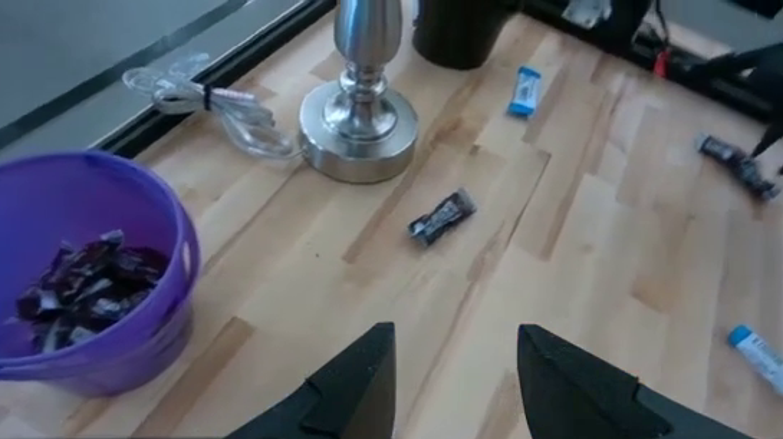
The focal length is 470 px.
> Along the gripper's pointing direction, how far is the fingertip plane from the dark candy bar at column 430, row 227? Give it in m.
0.337 meters
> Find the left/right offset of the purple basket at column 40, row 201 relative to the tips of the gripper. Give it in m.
left 0.266 meters
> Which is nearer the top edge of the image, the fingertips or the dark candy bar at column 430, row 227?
the dark candy bar at column 430, row 227
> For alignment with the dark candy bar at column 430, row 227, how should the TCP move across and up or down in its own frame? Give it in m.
right 0.002 meters, down 0.066 meters
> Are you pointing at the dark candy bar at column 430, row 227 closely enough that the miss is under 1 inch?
no
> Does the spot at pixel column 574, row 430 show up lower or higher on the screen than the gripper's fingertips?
lower
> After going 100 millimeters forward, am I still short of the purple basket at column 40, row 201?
yes
